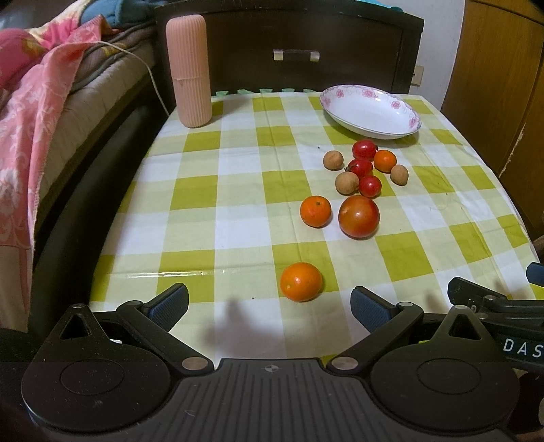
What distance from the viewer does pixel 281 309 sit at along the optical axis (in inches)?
8.30

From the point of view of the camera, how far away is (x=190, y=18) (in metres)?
0.250

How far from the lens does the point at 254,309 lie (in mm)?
211

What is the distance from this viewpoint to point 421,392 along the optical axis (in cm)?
4.3

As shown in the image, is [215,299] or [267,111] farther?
[267,111]

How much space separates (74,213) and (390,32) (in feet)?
2.046

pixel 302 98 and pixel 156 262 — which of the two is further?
pixel 302 98

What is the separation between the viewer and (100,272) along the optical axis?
0.224m

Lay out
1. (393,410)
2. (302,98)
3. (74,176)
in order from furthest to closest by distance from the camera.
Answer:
(302,98), (74,176), (393,410)

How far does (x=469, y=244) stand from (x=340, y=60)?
427 mm

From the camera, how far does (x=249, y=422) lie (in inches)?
1.62

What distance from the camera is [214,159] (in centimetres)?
33.8

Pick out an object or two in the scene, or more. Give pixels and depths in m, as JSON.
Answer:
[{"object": "large tomato", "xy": [359, 216], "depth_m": 0.238}, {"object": "counter", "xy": [237, 203], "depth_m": 0.287}]

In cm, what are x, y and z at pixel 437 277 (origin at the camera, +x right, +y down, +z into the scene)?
(17.6, 5.1, 22.7)

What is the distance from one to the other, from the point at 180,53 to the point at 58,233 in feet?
0.924

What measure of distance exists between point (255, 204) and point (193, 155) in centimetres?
13.4

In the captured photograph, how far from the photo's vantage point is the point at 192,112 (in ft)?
1.199

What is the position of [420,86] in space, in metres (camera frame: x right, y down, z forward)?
(0.625, -0.602, 0.811)
